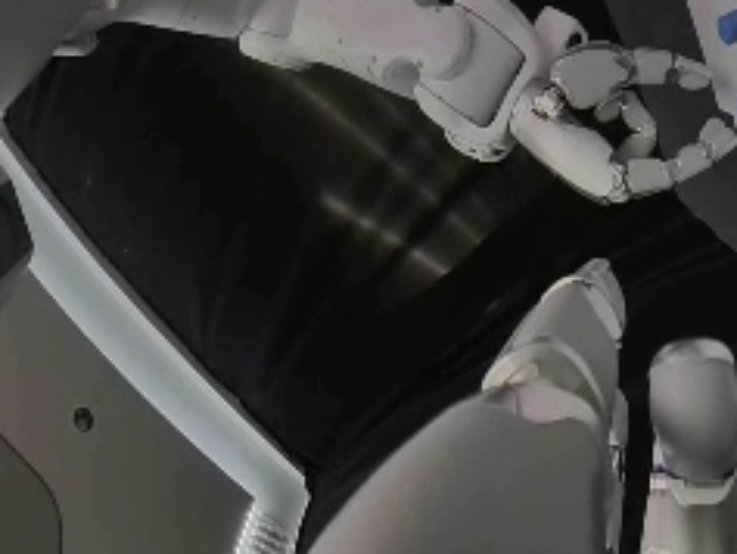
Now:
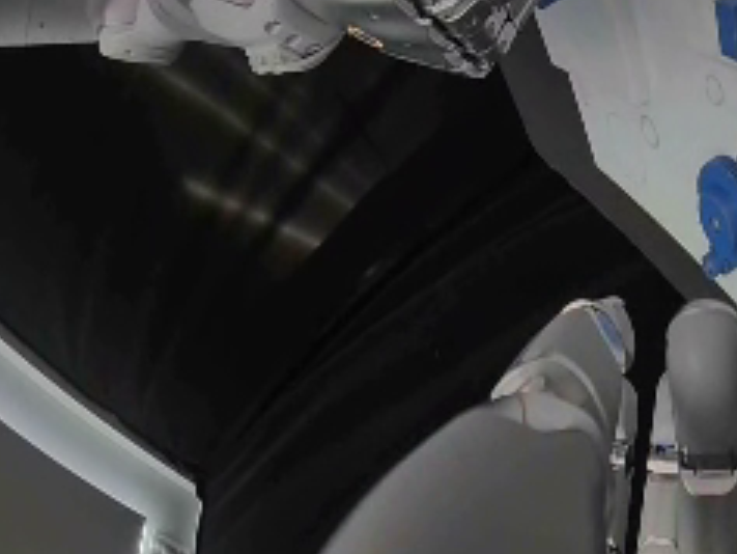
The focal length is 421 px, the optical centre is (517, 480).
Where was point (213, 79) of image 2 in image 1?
[351, 102]
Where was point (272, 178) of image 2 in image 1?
[404, 205]
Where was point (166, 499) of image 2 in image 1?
[276, 485]
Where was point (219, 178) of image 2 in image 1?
[354, 197]
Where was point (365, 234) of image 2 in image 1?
[496, 267]
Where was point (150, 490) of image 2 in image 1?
[262, 474]
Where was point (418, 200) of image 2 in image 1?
[551, 239]
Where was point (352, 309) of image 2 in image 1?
[478, 339]
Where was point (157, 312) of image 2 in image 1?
[286, 313]
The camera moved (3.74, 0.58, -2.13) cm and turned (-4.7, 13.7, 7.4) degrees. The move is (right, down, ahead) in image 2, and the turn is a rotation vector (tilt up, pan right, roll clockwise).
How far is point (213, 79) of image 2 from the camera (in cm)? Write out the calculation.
Match in image 1: (351, 102)
Lens distortion: too large to triangulate
Depth ≈ 61.2 cm
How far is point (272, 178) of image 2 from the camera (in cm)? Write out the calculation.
Match in image 1: (404, 205)
Lens distortion: too large to triangulate
Depth ≈ 85.1 cm
